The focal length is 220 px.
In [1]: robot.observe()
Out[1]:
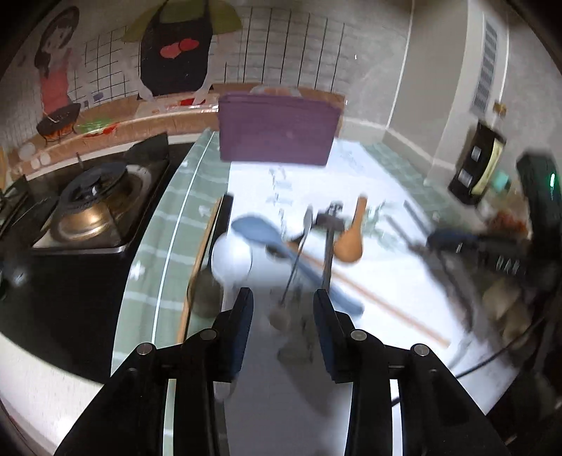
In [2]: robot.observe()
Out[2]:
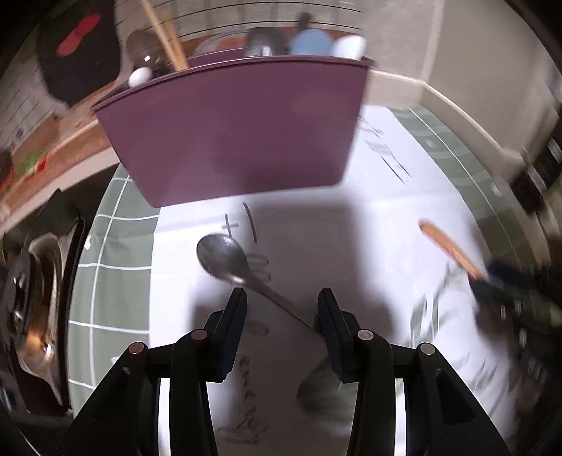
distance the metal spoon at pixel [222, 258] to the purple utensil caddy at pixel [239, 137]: 81 millimeters
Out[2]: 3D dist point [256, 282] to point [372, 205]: 111 millimeters
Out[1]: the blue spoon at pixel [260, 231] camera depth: 204 millimeters
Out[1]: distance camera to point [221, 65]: 337 millimeters
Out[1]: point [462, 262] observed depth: 223 millimeters
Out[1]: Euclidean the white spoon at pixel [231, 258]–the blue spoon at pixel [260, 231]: 37 millimeters
